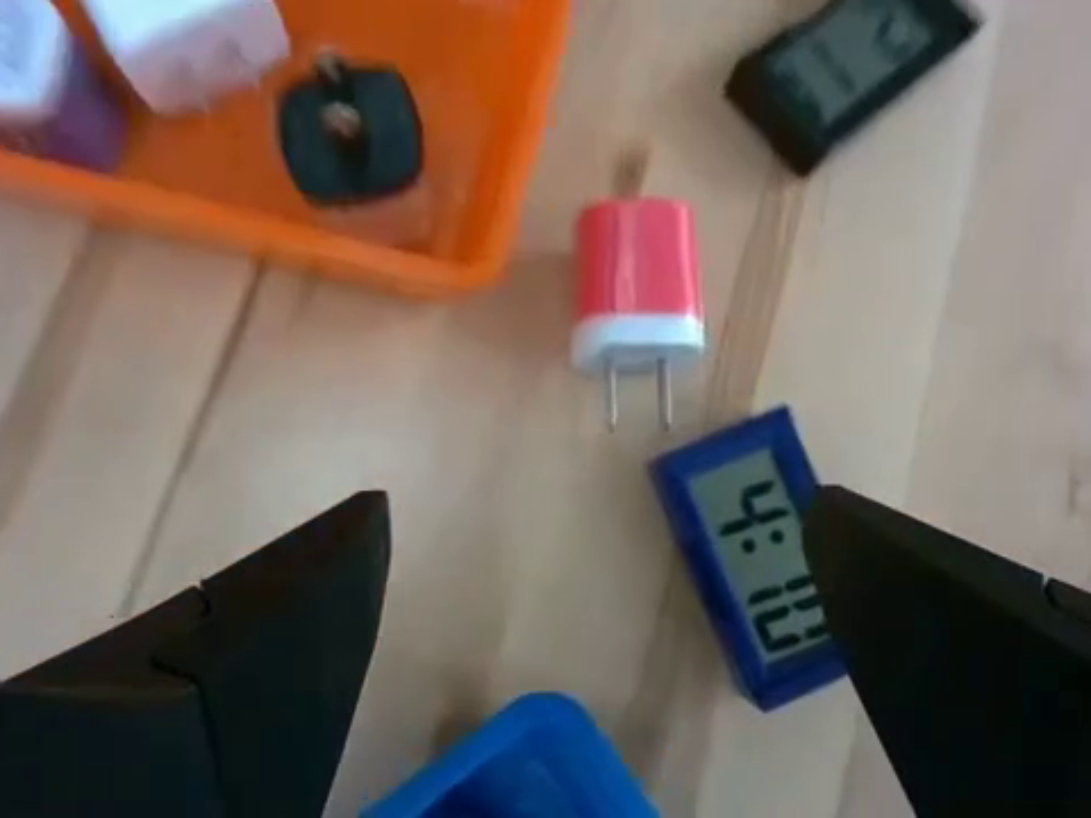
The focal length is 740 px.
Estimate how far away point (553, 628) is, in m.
0.190
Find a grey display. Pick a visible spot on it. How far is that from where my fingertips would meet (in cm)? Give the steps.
Where the fingertips would meet: at (618, 527), depth ≈ 10.9 cm
Grey display: at (760, 553), depth ≈ 18.2 cm
Ahead = object depth - fingertip depth = 18.2 - 10.9 = 7.3 cm
Right of the fingertips ≈ 4.2 cm
Down from the fingertips ≈ 1.9 cm
Straight-line distance = sqrt(ahead^2 + right^2 + down^2) = sqrt(7.3^2 + 4.2^2 + 1.9^2) = 8.6 cm
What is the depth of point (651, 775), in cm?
18.6
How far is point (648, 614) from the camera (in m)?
0.192
